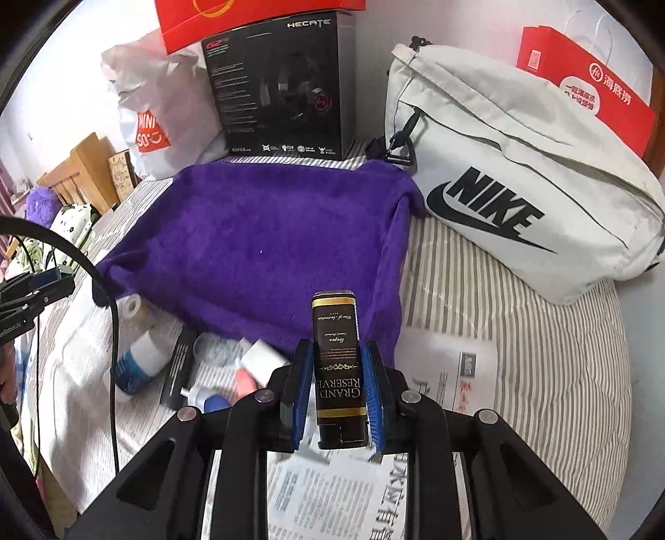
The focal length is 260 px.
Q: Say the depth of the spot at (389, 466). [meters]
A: 0.145
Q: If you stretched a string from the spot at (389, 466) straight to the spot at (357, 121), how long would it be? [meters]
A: 0.469
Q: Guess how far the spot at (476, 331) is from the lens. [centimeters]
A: 20.2
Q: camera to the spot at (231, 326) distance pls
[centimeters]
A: 17.8
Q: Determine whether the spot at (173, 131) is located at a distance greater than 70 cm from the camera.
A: Nope.
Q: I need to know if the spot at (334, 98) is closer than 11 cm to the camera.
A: Nope.
